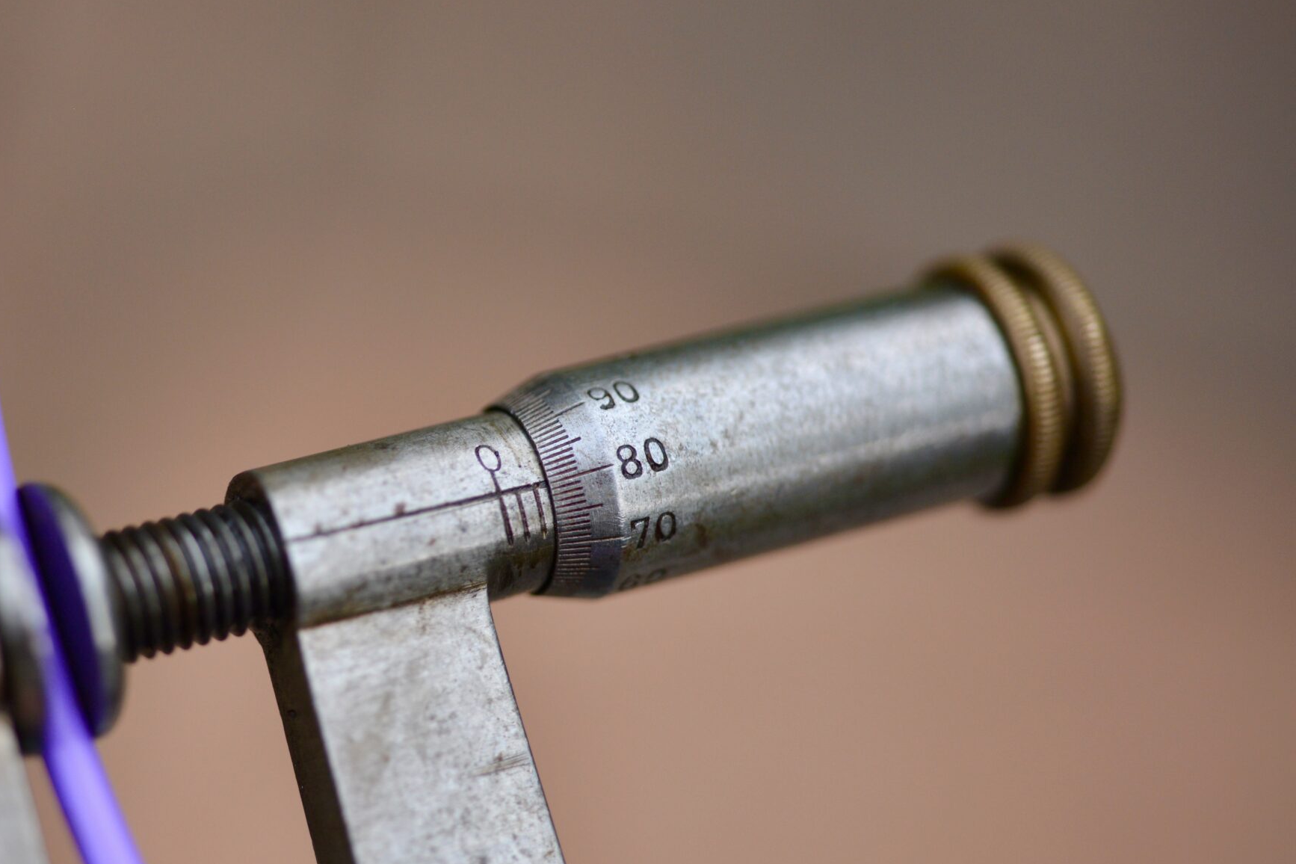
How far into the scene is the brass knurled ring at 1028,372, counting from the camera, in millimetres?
about 131 mm

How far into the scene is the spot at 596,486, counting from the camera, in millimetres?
about 122 mm

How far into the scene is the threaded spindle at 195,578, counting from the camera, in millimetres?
about 115 mm

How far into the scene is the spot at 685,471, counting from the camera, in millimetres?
about 124 mm

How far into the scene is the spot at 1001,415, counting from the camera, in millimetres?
about 131 mm

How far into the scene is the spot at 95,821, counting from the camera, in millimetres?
about 106 mm

